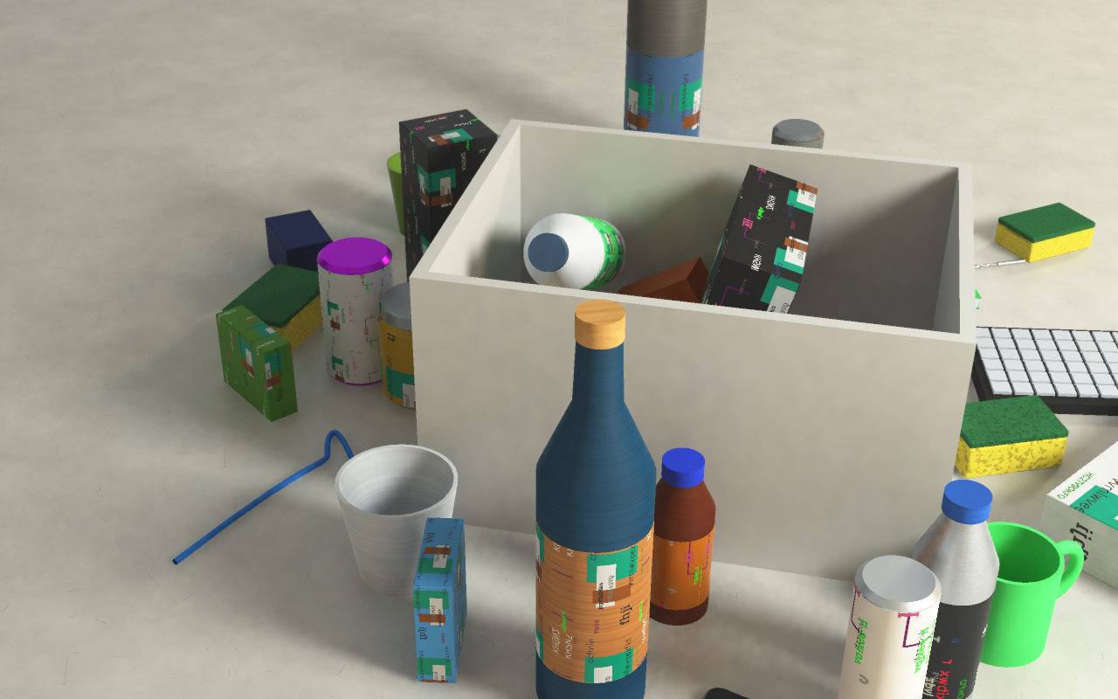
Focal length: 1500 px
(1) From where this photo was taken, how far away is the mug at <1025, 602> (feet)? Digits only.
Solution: 3.4
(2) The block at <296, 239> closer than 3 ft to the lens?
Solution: No
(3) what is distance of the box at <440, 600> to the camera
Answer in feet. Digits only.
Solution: 3.3
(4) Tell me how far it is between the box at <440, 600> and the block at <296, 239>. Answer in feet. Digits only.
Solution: 2.0
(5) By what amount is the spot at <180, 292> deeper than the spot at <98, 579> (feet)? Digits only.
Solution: 1.2
